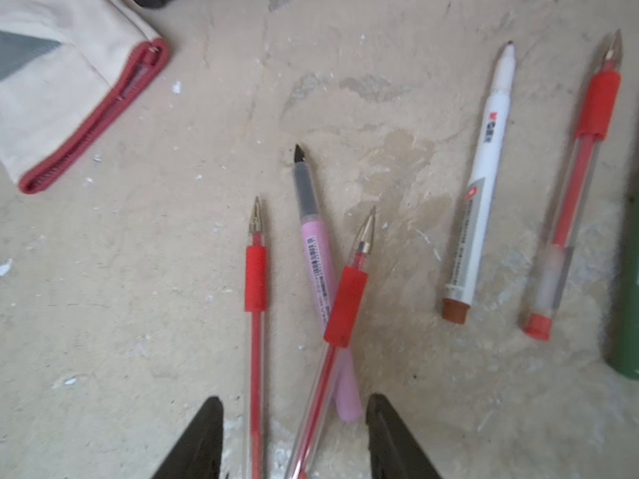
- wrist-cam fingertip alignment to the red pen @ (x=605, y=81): Right by 5 in and up by 3 in.
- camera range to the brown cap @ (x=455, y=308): 5 in.
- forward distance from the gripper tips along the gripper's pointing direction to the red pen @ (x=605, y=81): 4 in.
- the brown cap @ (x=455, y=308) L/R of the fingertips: Right.
